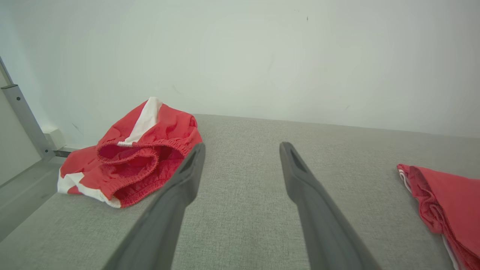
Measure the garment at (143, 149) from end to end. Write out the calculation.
True span ≈ 20.3 cm
Edges: (81, 194), (192, 116)
Span in pixels = √((192 − 81)² + (194 − 116)²) = 136 px
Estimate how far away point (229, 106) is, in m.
0.63
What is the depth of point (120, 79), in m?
0.62
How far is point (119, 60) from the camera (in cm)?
59.2
